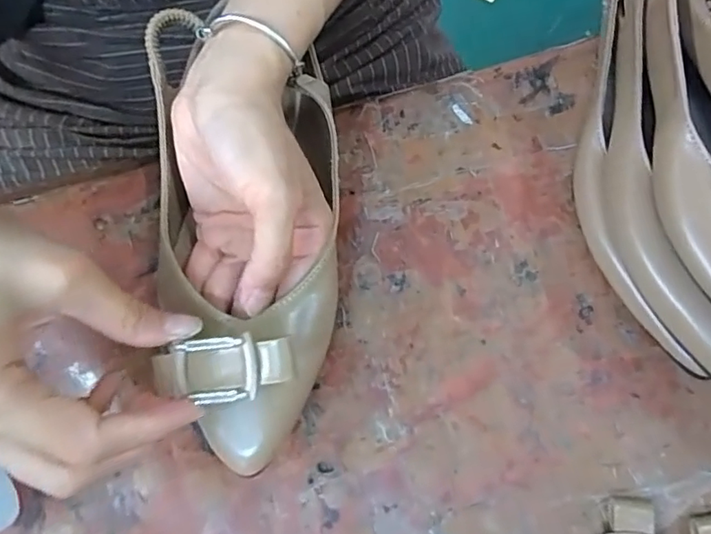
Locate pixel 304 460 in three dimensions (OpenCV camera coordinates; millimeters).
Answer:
(-24, 96, 283)

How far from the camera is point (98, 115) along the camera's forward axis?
0.398 metres

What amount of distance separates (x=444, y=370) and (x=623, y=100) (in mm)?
164

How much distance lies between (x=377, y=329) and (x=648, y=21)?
0.202m

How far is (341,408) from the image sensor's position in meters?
0.286

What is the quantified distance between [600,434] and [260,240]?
0.191 metres

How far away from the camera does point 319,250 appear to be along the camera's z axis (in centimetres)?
26.7

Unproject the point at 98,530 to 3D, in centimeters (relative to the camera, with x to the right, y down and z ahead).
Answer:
(-12.2, 12.7, 28.7)

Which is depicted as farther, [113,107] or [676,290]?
[113,107]

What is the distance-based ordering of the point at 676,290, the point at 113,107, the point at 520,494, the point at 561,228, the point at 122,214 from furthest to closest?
the point at 113,107, the point at 122,214, the point at 561,228, the point at 520,494, the point at 676,290

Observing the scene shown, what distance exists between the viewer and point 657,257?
0.230 m

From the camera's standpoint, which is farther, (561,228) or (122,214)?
(122,214)

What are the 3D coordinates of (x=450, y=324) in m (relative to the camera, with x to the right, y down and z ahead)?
(0.052, 0.030, 0.288)

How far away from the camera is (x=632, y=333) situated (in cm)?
27.4

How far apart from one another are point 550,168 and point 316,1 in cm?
15.6

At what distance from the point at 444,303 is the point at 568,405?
0.081 metres

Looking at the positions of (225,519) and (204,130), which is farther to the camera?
(225,519)

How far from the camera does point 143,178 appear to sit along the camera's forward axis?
33.0 cm

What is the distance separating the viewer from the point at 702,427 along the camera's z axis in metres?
0.263

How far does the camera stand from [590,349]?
0.908 feet

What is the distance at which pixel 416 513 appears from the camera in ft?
0.885

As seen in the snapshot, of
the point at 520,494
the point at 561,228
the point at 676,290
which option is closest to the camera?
the point at 676,290

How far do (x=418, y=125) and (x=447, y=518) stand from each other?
0.691 ft
